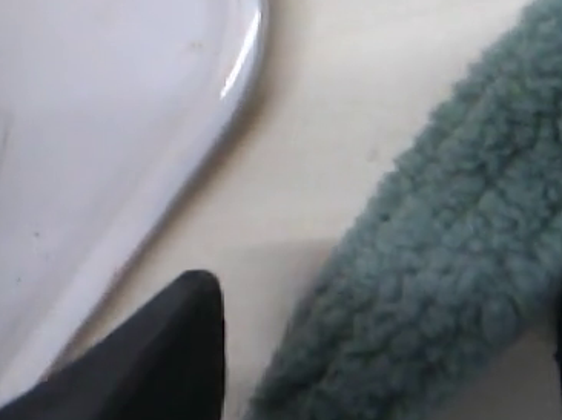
- Tell me which of point (181, 345) and point (63, 347) sits nearer to the lens.
- Point (181, 345).
- For this photo, is point (267, 82) or point (429, 279) closer to the camera?
- Point (429, 279).
- Depth comparison between point (143, 71) and point (487, 85): which is farther?
- Point (143, 71).
- depth of point (209, 169)
- 15.3 centimeters.
- I need the actual distance from point (429, 279) to point (267, 82), not the on-screen one.
- 5.0 centimeters.
